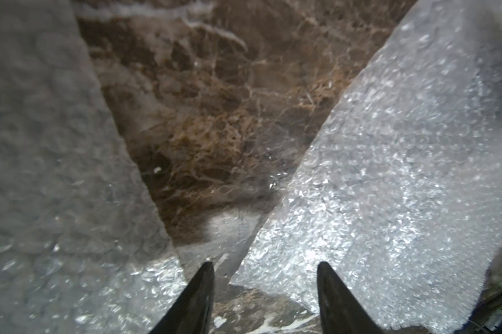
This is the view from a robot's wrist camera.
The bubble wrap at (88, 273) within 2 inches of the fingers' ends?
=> No.
